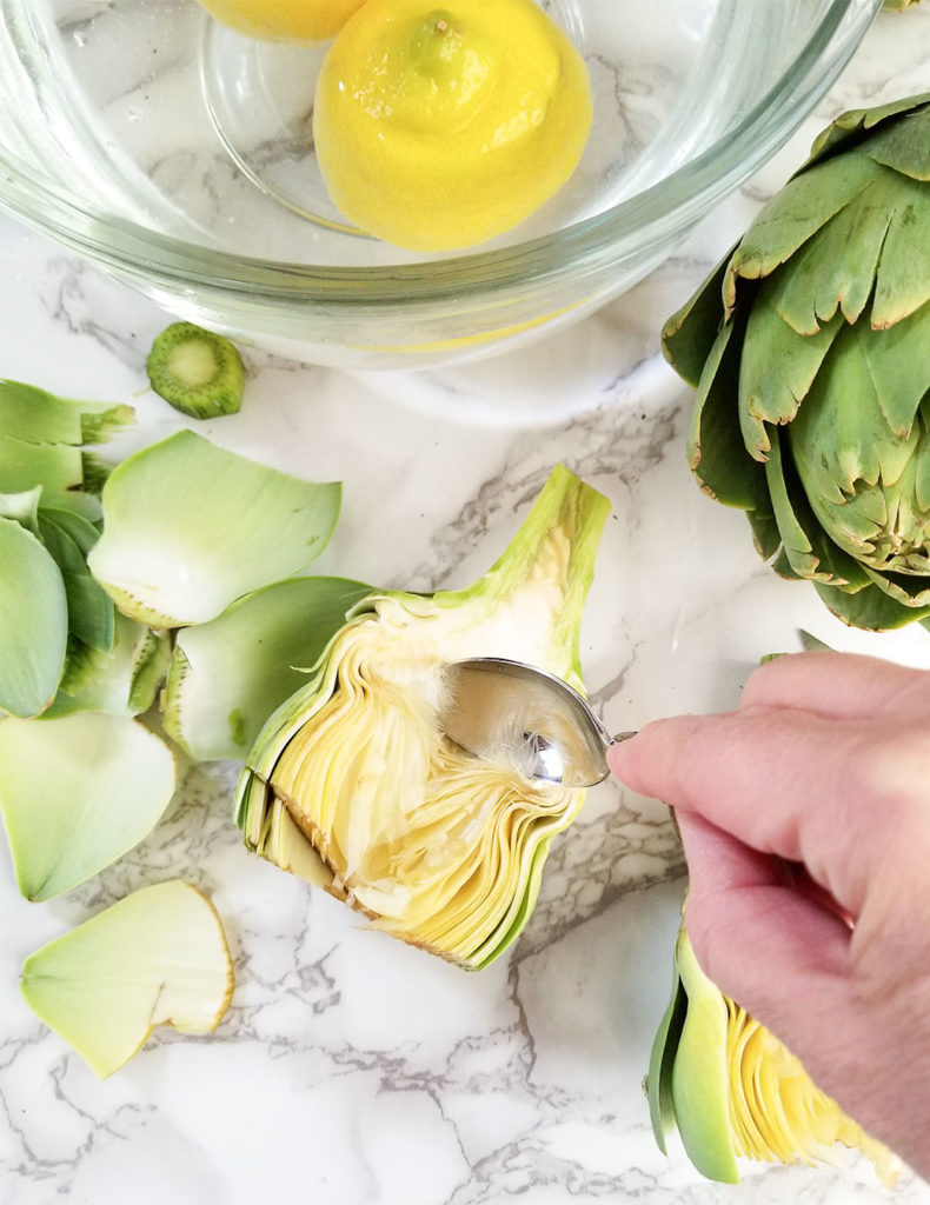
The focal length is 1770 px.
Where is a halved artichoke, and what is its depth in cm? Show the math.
Pixel: (397, 756)
Edges: (353, 904), (559, 466)
Apparent span = √((559 − 353)² + (904 − 466)²) = 484 px
Actual span ≈ 12.0 cm
Depth = focal length × actual span / apparent span = 1770 × 12.0 / 484 = 43.9 cm
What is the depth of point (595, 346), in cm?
46.1
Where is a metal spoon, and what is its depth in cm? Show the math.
Pixel: (526, 719)
Edges: (446, 679), (605, 760)
Apparent span = √((605 − 446)² + (760 − 679)²) = 178 px
Actual span ≈ 4.5 cm
Depth = focal length × actual span / apparent span = 1770 × 4.5 / 178 = 44.7 cm
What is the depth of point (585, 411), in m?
0.461
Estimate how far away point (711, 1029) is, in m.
0.426
